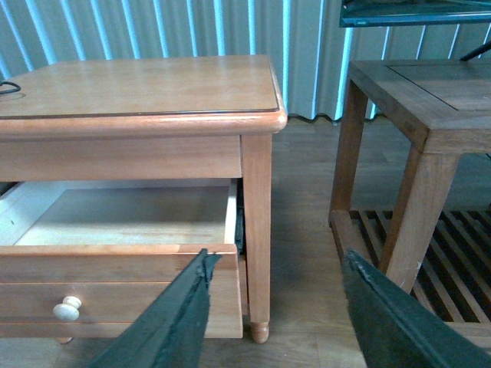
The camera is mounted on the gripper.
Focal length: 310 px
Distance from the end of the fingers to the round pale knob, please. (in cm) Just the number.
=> 31.0
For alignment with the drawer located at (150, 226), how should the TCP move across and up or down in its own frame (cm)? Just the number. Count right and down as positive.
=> [-16.0, 22.6]
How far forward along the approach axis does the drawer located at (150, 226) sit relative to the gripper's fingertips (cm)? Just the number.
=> 31.2
